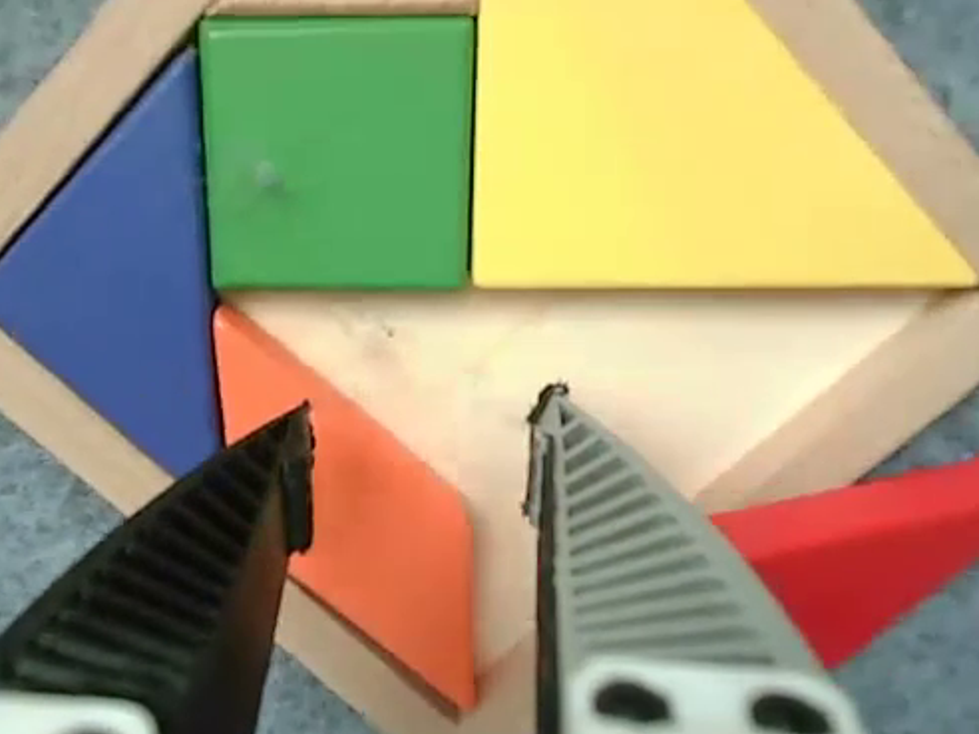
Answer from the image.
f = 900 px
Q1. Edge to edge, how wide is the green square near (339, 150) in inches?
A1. approx. 1.4 inches

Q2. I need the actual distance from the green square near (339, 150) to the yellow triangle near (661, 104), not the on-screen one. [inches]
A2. approx. 1.6 inches

